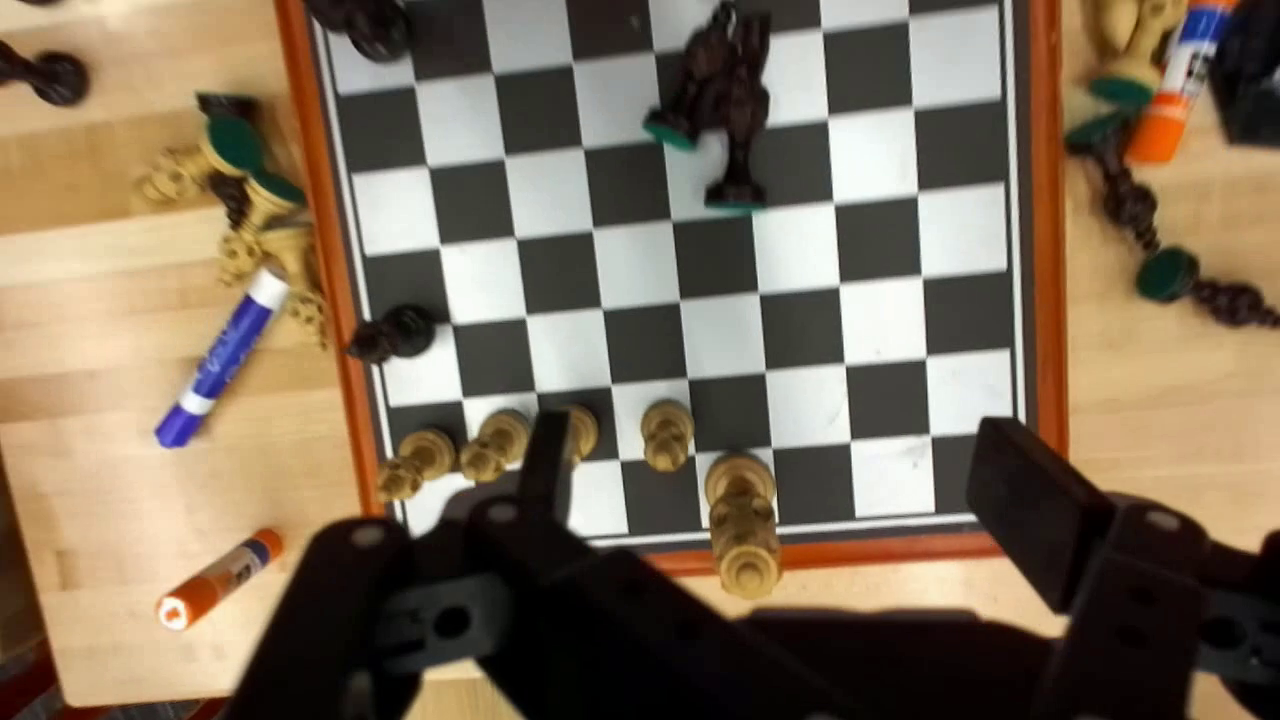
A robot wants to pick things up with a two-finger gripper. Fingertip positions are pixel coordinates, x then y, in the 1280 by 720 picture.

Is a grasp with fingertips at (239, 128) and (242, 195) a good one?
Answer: No

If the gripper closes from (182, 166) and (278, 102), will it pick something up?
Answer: Yes

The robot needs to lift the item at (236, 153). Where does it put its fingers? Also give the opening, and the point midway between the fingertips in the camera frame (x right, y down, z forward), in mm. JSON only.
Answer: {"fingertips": [[208, 172], [270, 136]], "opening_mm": 39, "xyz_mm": [-204, -105, 372]}

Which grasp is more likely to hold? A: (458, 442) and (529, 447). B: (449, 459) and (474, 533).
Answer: A

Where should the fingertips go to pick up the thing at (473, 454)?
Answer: [[461, 419], [526, 478]]

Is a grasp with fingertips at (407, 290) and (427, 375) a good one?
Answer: No

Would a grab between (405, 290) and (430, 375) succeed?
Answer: No

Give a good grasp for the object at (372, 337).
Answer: [[360, 310], [410, 363]]

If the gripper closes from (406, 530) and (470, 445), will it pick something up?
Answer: No

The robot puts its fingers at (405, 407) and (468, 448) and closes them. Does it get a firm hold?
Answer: No

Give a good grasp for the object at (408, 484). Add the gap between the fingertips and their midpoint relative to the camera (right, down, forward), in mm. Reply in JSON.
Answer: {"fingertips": [[359, 492], [461, 449]], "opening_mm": 57, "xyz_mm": [-114, 54, 360]}

